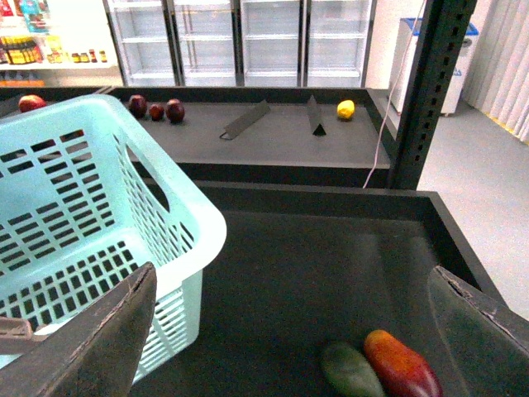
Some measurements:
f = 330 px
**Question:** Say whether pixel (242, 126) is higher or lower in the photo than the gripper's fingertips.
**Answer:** higher

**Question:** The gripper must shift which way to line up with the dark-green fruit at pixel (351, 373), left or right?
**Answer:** right

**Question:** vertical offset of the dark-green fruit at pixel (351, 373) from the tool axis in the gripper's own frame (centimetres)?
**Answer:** down: 35.5

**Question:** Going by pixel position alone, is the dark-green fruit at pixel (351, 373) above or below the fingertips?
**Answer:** below

